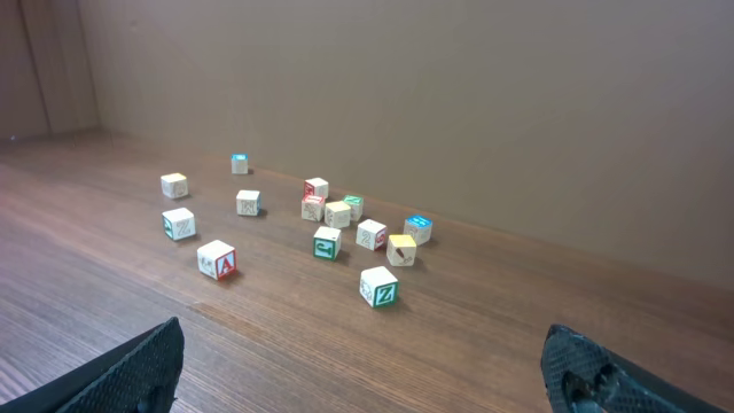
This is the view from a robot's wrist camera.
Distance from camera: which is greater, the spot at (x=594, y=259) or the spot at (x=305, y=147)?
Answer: spot at (x=305, y=147)
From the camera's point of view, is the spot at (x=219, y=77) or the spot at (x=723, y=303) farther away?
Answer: spot at (x=219, y=77)
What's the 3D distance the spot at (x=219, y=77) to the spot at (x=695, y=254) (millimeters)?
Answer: 852
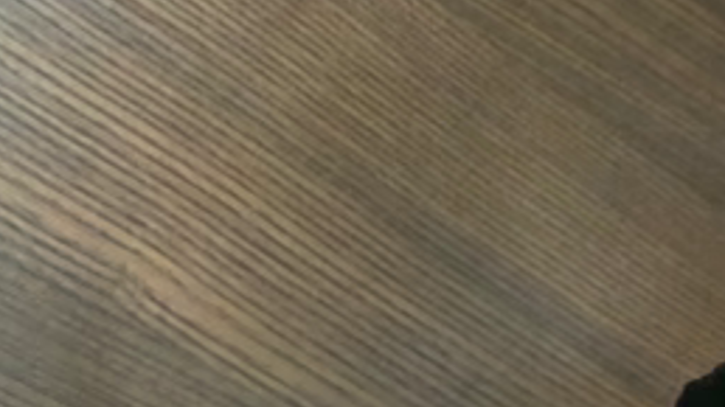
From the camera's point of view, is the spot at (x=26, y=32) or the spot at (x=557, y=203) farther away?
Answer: spot at (x=557, y=203)
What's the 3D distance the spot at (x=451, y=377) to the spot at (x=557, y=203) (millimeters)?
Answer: 51
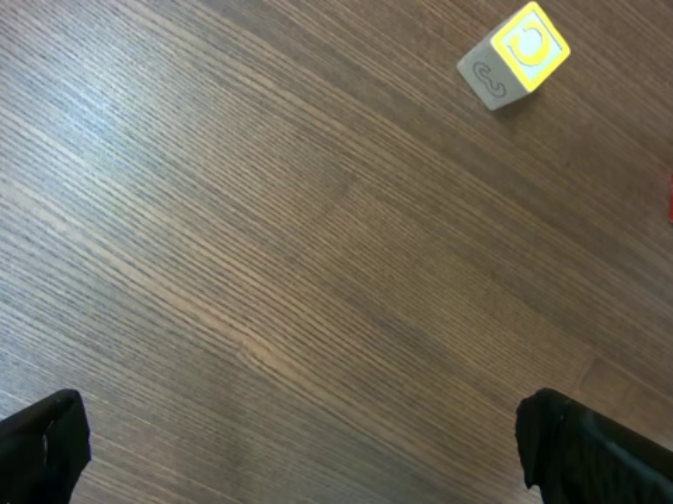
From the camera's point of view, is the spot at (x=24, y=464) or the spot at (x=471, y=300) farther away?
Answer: spot at (x=471, y=300)
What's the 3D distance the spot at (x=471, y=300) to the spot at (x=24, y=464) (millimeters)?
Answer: 201
